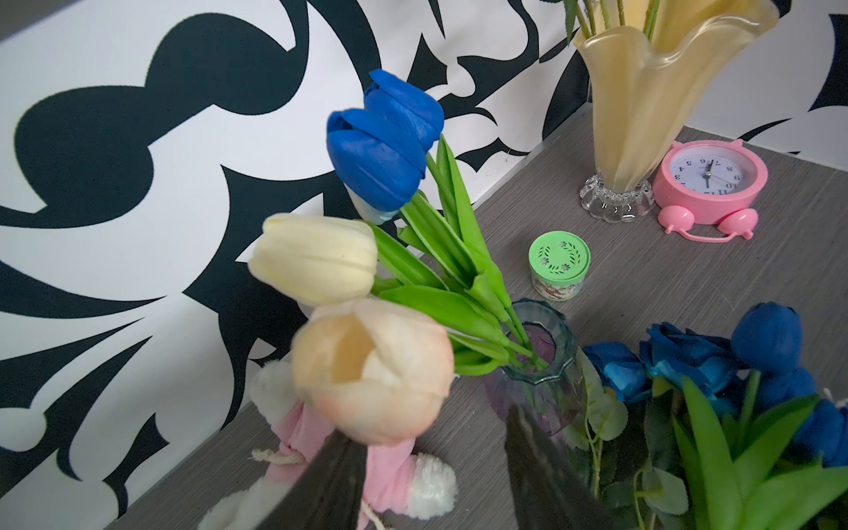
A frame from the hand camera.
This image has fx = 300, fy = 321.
sideways offset the plush toy at [410, 482] vs gripper
Answer in cm.
Left: 1.9 cm
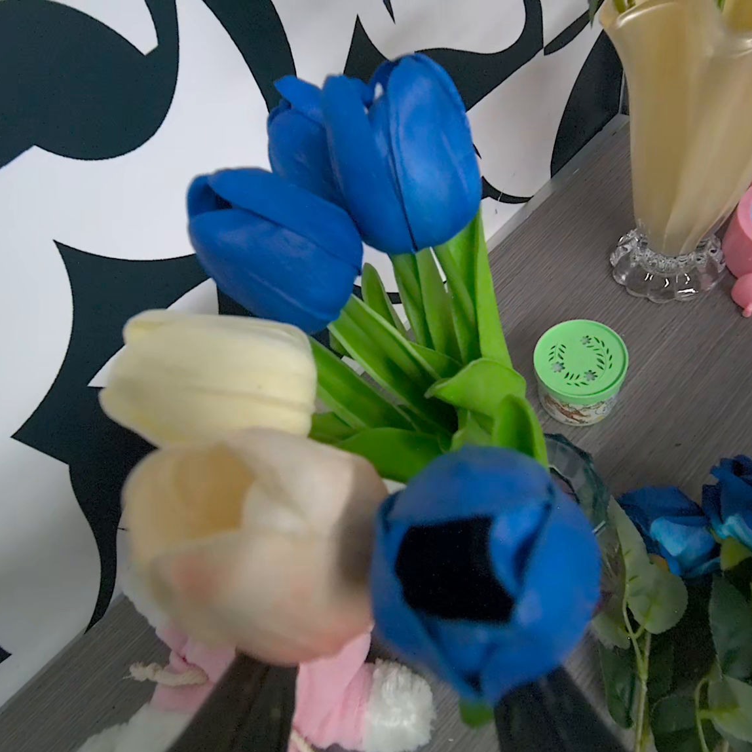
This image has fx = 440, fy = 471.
sideways offset the plush toy at [363, 705] vs gripper
Answer in cm.
Left: 1.4 cm
